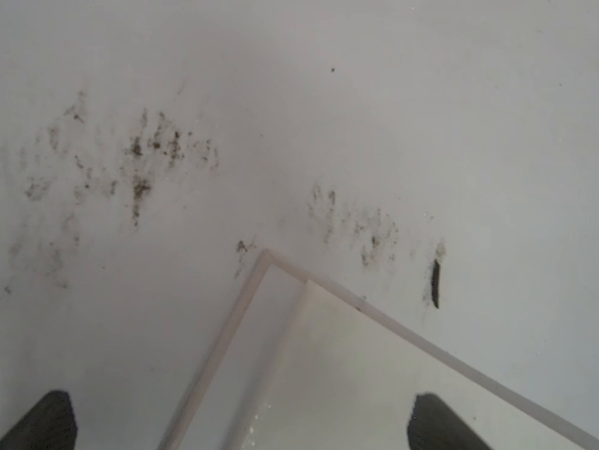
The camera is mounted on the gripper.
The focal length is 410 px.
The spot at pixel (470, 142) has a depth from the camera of 15 cm.
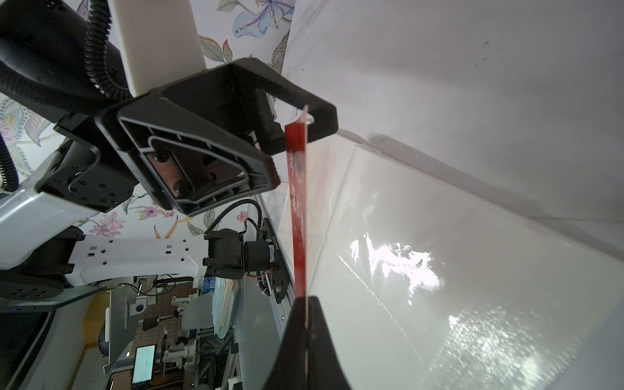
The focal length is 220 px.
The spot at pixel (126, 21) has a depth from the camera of 11 cm.
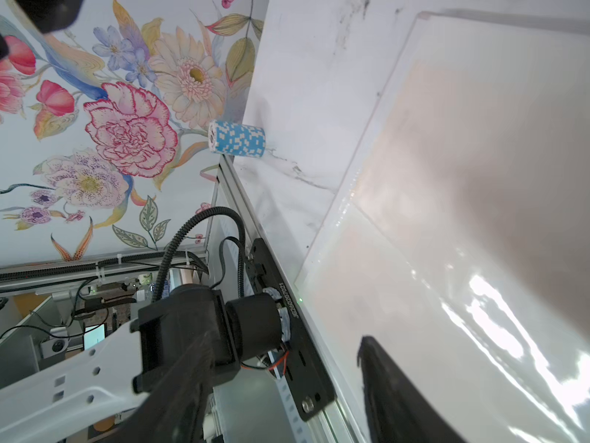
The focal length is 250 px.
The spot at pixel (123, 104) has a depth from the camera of 35 cm.
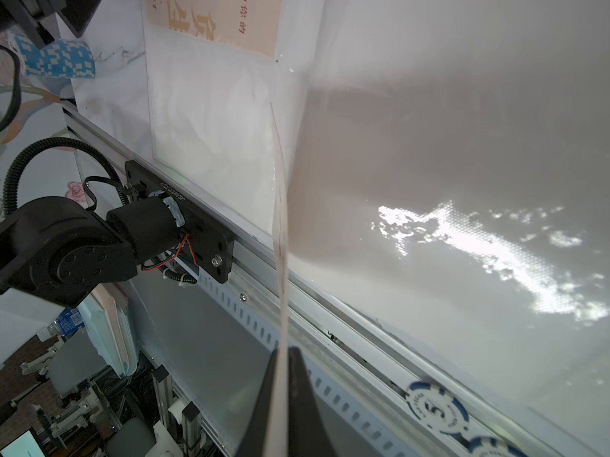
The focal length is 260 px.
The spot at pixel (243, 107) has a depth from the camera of 18 cm.
